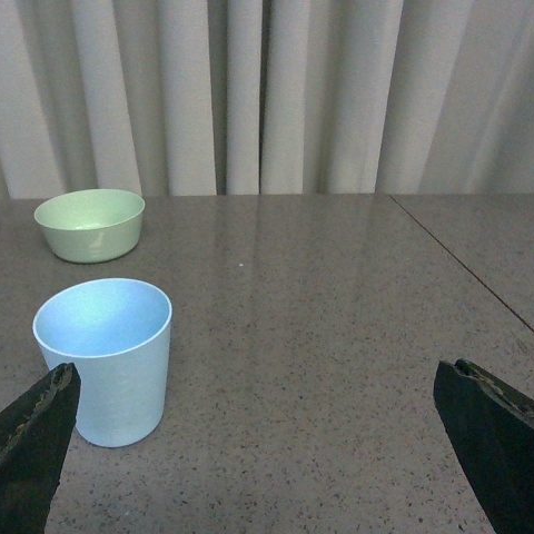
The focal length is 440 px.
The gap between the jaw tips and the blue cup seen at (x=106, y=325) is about 204 mm.
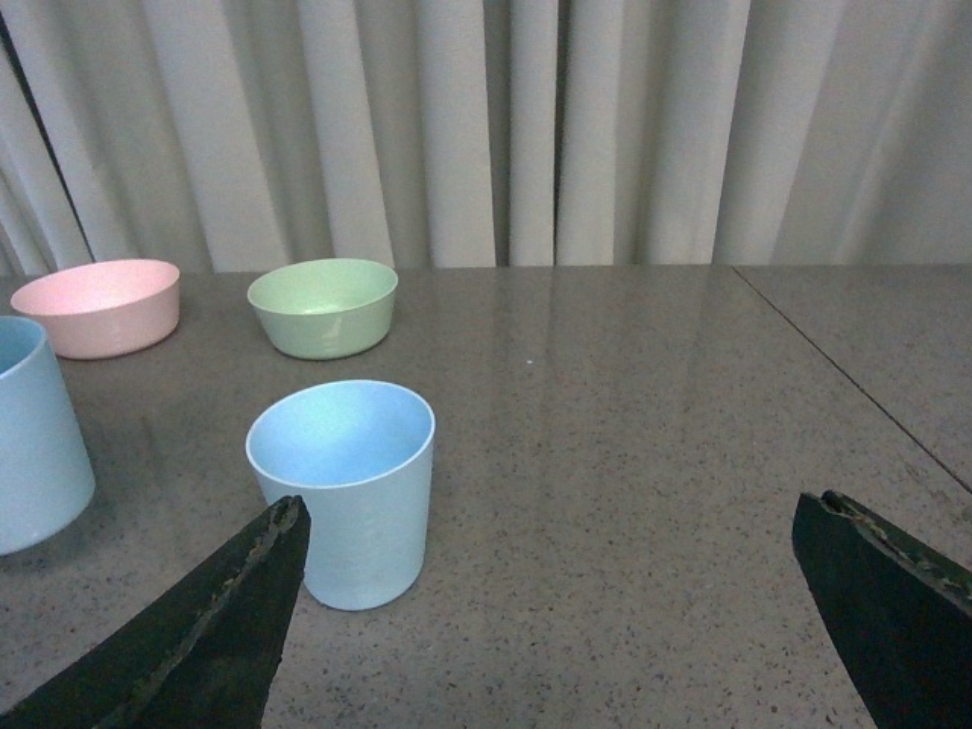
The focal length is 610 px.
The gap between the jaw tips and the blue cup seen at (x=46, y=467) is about 260 mm.
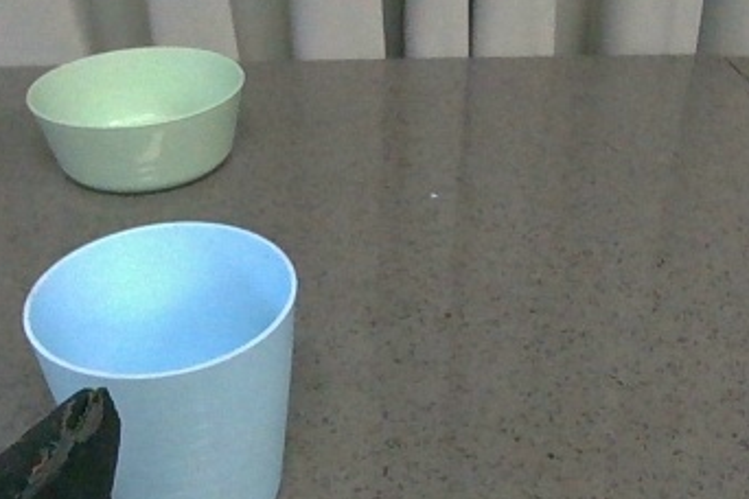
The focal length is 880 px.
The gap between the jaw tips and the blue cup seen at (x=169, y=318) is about 205 mm.
